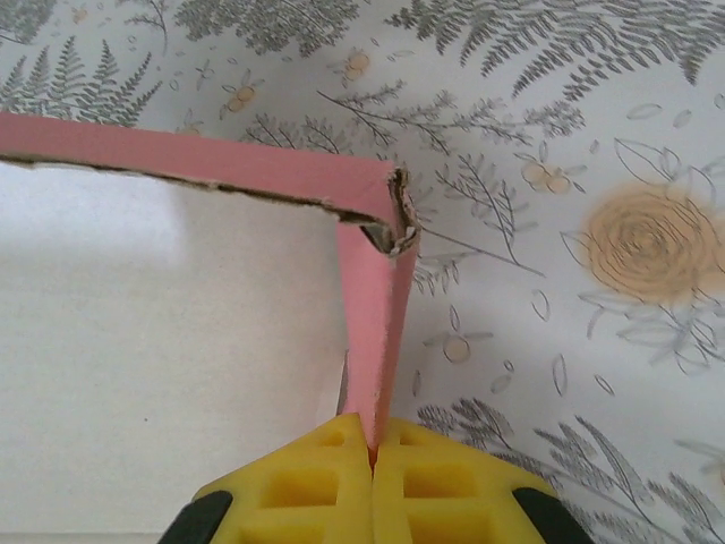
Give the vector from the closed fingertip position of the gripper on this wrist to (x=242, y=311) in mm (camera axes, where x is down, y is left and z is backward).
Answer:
(-23, 40, -45)

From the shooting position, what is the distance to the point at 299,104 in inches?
8.61

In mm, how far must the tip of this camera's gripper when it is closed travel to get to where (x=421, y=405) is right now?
65

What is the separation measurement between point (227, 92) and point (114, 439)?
6.89 inches

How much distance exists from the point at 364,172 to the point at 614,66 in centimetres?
17.4

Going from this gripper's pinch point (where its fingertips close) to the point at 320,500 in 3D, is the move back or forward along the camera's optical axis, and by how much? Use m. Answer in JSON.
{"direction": "back", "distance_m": 0.021}

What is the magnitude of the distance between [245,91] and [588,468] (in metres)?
0.226

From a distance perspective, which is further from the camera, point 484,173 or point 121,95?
point 121,95

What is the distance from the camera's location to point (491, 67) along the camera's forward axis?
20.0 centimetres

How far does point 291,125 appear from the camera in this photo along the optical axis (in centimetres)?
21.5

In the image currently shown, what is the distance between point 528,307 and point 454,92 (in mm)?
104

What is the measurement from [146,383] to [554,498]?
127mm

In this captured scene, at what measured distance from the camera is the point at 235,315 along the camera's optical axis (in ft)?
0.455

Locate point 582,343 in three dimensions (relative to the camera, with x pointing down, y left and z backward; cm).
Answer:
(2.5, -7.4, -14.9)

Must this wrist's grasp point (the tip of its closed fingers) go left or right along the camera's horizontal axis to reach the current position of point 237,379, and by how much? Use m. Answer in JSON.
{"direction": "left", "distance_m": 0.043}

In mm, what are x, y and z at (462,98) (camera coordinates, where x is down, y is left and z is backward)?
(-78, -43, -197)

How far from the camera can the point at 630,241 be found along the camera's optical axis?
0.158 meters

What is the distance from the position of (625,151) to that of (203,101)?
20.4 cm

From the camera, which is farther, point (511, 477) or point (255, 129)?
point (255, 129)

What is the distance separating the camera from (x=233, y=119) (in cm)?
22.6

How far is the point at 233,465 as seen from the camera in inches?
5.89

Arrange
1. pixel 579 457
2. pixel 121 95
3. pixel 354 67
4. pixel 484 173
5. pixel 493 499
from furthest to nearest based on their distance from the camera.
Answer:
pixel 121 95 → pixel 354 67 → pixel 484 173 → pixel 579 457 → pixel 493 499

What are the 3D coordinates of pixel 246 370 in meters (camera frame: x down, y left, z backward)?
(0.032, 0.039, -0.144)

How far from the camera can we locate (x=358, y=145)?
201mm

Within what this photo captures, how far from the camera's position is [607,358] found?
14.6cm

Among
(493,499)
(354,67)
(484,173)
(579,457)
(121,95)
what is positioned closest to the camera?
(493,499)

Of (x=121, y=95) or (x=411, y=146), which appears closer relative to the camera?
(x=411, y=146)
